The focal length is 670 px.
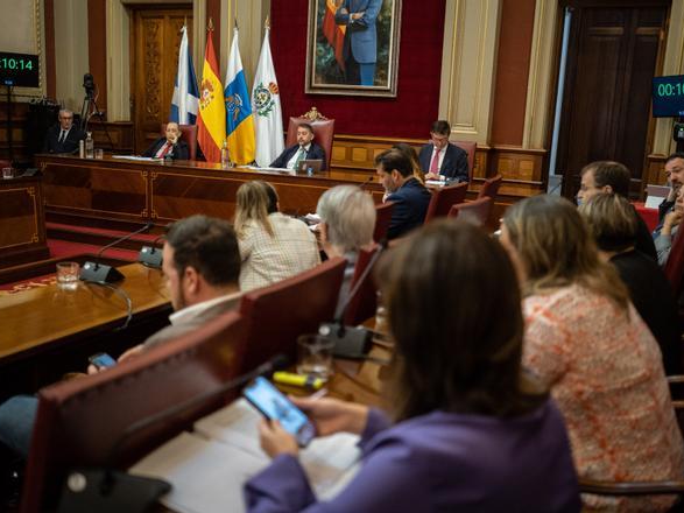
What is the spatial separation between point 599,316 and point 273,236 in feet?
5.07

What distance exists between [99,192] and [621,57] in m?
5.77

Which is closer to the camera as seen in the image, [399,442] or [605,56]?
[399,442]

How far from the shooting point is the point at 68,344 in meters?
2.17

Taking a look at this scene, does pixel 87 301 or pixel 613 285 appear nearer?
pixel 613 285

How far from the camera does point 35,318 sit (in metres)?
2.29

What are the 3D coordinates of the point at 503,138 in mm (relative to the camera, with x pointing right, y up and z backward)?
(1704, 1245, -7057)

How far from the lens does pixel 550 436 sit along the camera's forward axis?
0.94 m

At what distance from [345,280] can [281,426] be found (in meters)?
1.13

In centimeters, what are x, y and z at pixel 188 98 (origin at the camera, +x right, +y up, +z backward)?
(-175, 180, -766)

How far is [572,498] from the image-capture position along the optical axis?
98 cm

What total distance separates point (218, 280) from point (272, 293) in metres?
0.33

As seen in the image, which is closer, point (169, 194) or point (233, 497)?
point (233, 497)

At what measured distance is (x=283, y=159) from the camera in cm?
628

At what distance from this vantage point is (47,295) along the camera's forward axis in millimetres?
2552

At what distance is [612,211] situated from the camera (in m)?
2.20

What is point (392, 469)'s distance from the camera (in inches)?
32.3

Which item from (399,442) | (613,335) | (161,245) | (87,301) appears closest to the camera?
(399,442)

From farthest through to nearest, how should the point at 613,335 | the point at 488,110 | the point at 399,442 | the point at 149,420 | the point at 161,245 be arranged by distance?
the point at 488,110, the point at 161,245, the point at 613,335, the point at 149,420, the point at 399,442

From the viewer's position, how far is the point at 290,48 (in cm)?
796

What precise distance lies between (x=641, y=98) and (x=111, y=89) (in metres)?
6.45

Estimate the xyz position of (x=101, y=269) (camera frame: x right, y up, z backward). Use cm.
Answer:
(-98, -5, -275)

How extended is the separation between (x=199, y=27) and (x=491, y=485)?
7995mm
